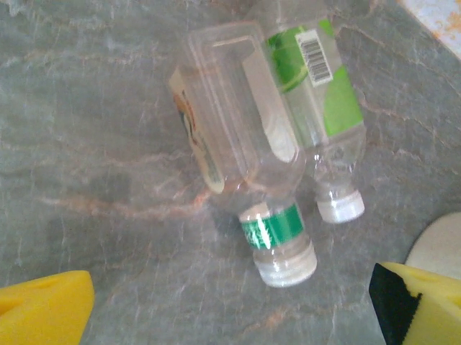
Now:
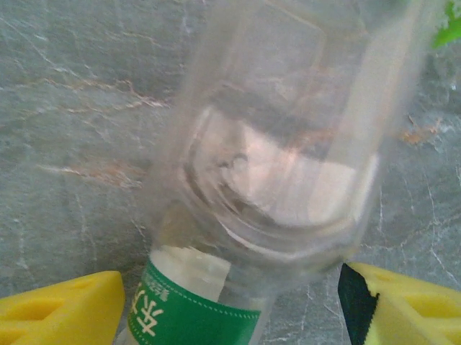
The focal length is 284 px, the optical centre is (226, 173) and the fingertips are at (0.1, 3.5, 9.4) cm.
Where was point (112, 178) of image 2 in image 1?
[86, 209]
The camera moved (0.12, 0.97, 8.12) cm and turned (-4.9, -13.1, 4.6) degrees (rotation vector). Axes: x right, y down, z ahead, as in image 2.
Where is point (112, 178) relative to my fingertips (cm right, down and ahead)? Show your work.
Match in image 1: (86, 209)
Lens distortion: small
With the camera's turn undone = (86, 209) rotated by (4.9, 13.1, -4.6) degrees = (162, 190)
Shift in x = 162 − 112 = 50 px
Pixels from centre = 162 − 226 = -64 px
Depth = (focal length × move right − pixels from centre × move ahead) / shift = (284 × 0.12 − (-64) × 8.12) / 50 = (34.08 − (-519.68)) / 50 = 553.76 / 50 = 11.1 cm
Right of the camera = (x − centre x) × depth / focal length = (112 − 226) × 11.1 / 284 = -4.5 cm
Down from the camera = (y − centre y) × depth / focal length = (178 − 173) × 11.1 / 284 = 0.2 cm
From the fingertips = (right, down, depth) − fingertips = (-4.5, 0.2, 11.1) − (0.1, 3.5, 9.4) = (-4.6, -3.3, 1.7) cm
Would the fingertips close on that exact spot? no
